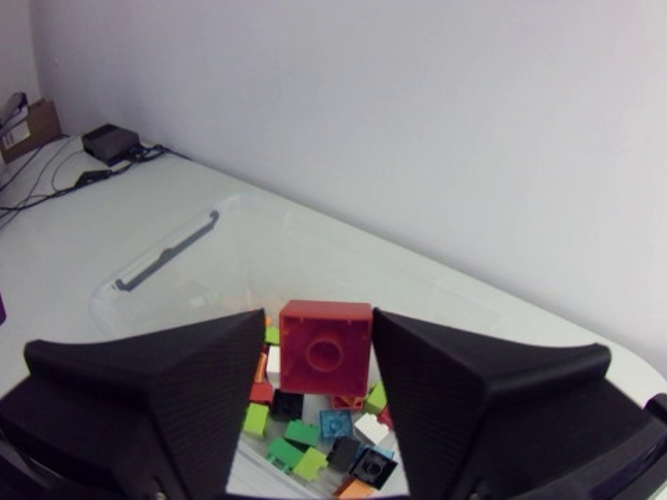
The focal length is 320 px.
**Find the distance between the spot at [450, 145] and the camera. I need it in cm. Roughly is fine. Return JSON.**
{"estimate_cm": 40}

**Can you tell how far the spot at [505, 368] is from the camera, in cm? Roughly is fine. Return JSON.**
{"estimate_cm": 5}

**Between the spot at [300, 231] and the spot at [218, 288], what's the distance, in cm? Roughly is fine. Return JSON.**
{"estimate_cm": 11}

